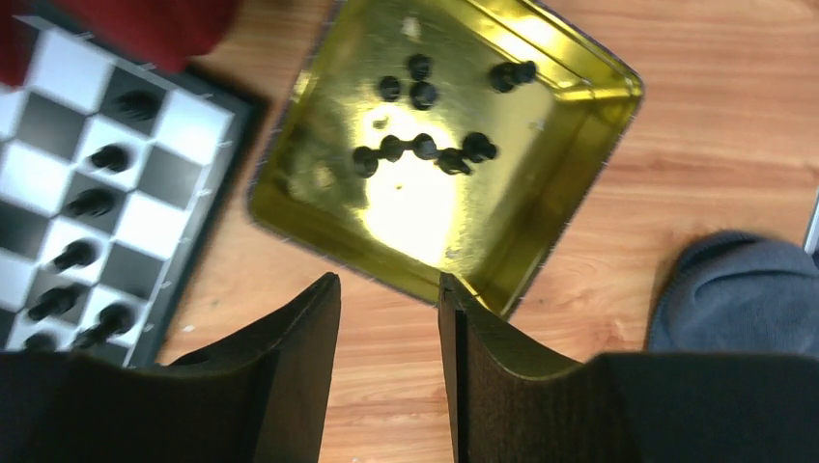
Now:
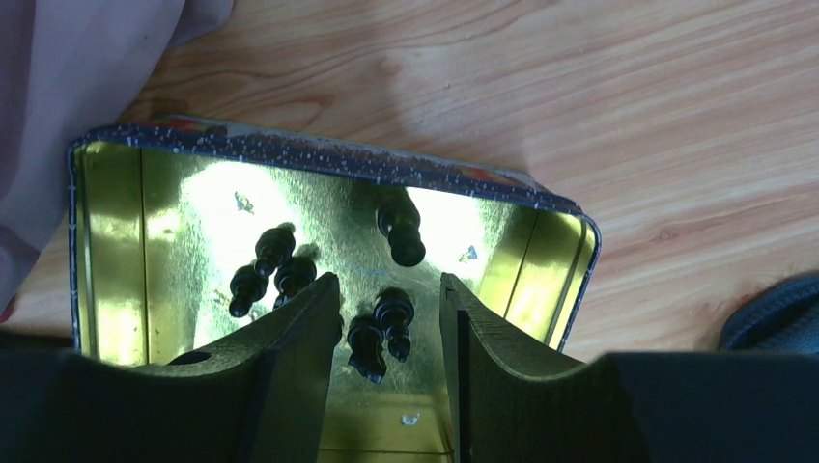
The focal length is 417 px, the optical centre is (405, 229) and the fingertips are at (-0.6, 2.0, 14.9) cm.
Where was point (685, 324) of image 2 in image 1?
[654, 244]
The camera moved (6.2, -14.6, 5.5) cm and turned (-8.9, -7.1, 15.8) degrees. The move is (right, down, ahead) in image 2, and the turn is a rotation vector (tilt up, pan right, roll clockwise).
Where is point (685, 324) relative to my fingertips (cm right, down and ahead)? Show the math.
In image 1: (654, 244)
Lens distortion: small
Corrected for the turn = (654, 244) rotated by (8.9, 7.1, -15.8) degrees = (720, 94)
Disparity in y = 94 - 324 = -230 px
Pixels from centre = 94 - 229 = -135 px
Depth = (focal length * move down - pixels from centre * move ahead) / disparity = (417 * (-14.6) - (-135) * 5.5) / (-230) = (-6088.2 - (-742.5)) / (-230) = -5345.7 / (-230) = 23.2 cm
Right of the camera: about 15.7 cm
Down from the camera: about 5.4 cm
Offset = (right, down, depth) - fingertips = (15.7, 5.4, 23.2) - (-0.6, 2.0, 14.9) = (16.3, 3.4, 8.3) cm
Would closing now pinch that exact spot? no
